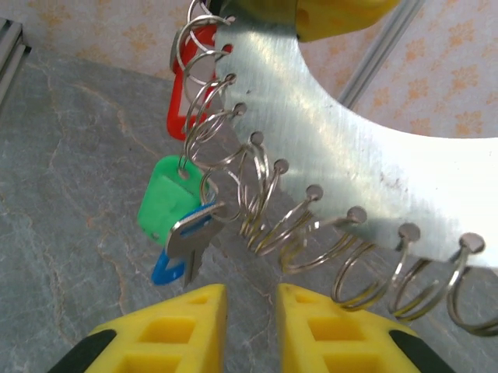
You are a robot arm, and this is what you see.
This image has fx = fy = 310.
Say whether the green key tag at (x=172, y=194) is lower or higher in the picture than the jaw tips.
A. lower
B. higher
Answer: B.
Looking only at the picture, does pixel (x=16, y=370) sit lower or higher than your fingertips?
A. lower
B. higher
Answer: A.
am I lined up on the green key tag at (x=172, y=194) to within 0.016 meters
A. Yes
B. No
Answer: B.
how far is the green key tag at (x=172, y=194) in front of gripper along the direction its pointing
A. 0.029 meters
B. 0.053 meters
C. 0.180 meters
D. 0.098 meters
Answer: A.
